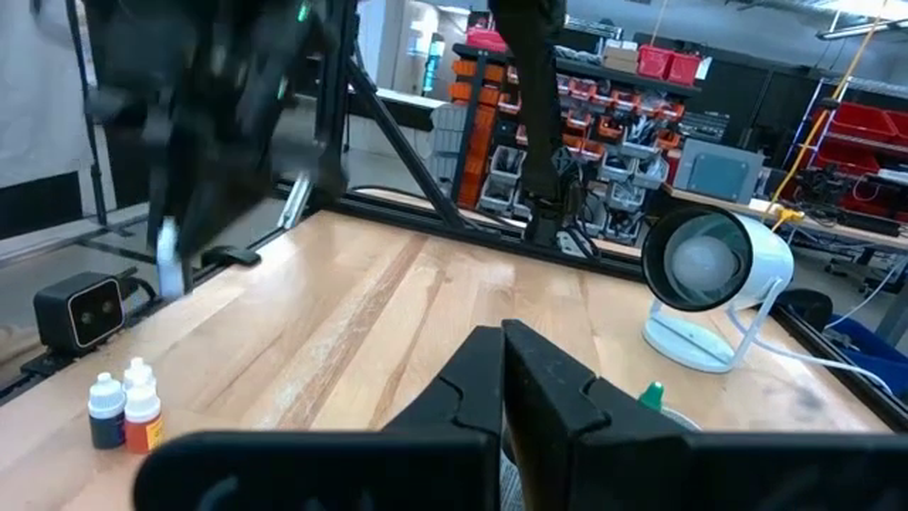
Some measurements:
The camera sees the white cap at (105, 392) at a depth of 27 centimeters.
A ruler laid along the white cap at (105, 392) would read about 3 centimeters.
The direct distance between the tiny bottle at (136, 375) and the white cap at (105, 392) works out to 2 centimeters.
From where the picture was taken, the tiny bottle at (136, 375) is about 28 centimeters away.
